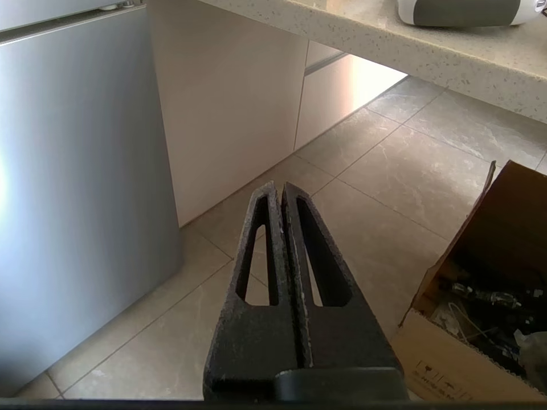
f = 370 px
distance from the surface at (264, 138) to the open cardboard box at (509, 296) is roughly 0.844 meters
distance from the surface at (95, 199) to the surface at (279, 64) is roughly 0.687 meters
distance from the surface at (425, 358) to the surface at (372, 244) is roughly 0.528 meters
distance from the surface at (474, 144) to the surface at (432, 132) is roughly 0.185 meters
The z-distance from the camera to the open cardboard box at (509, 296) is 0.994 meters.
